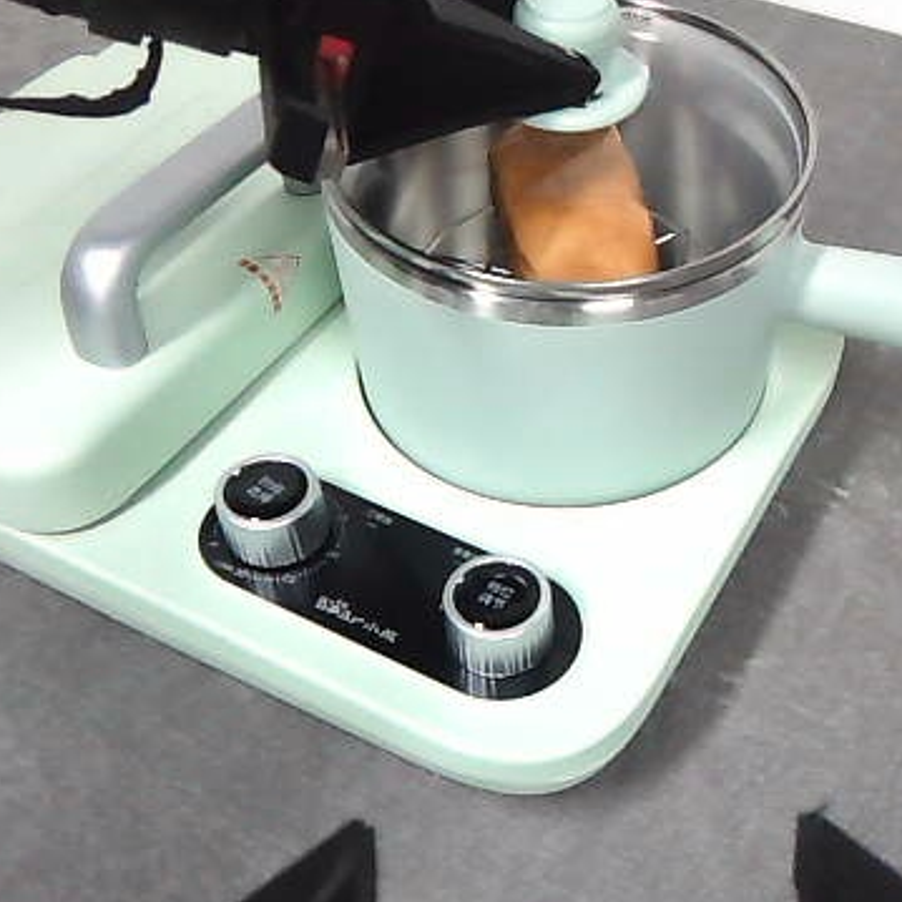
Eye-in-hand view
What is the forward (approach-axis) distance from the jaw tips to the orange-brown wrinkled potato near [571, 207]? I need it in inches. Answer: About 10.6 in, forward only.
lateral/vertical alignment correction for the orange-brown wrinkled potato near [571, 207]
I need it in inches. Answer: Go 0.1 in left and 2.1 in up.
